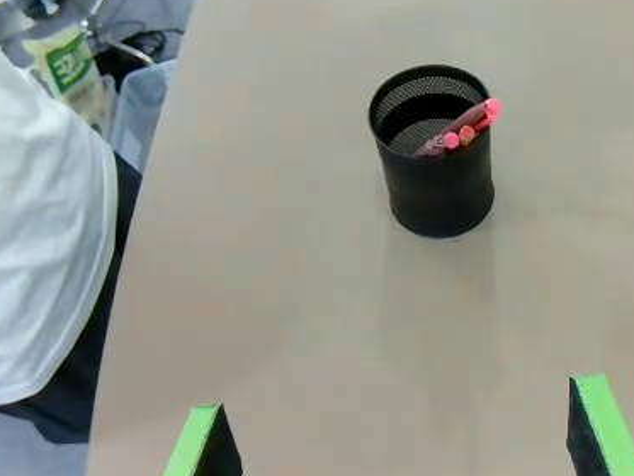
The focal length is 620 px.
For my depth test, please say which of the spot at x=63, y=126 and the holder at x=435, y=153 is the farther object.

spot at x=63, y=126

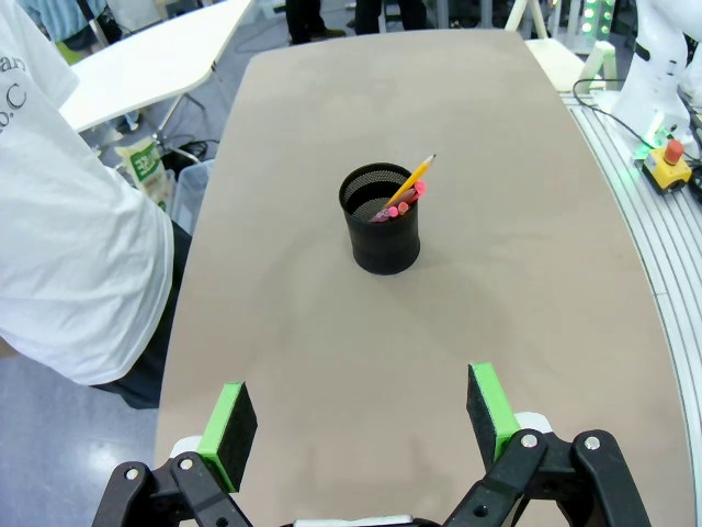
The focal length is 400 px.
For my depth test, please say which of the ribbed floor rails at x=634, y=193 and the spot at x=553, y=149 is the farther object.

ribbed floor rails at x=634, y=193

